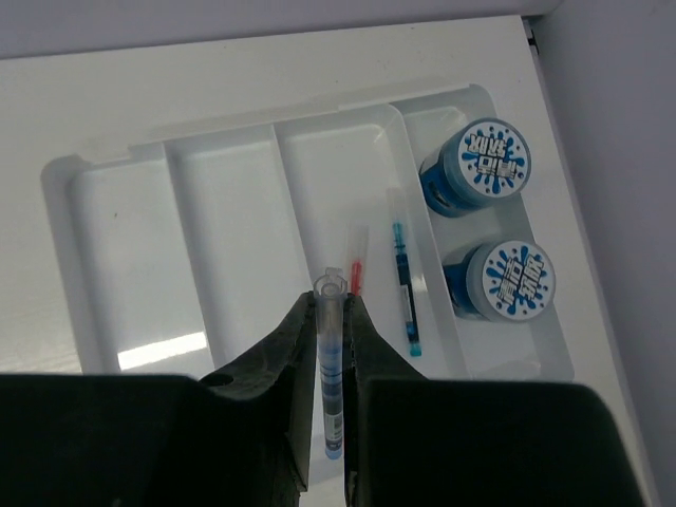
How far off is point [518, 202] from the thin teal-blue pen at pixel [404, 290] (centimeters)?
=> ~12.3 centimeters
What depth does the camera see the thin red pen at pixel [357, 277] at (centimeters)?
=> Estimated at 34.1 centimeters.
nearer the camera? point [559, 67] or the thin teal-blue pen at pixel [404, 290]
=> The thin teal-blue pen at pixel [404, 290], I think.
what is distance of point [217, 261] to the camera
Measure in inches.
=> Maybe 12.6 inches.
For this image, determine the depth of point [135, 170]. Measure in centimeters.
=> 31.6 centimeters, roughly.
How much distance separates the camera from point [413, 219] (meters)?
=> The camera is 0.348 meters from point [413, 219].
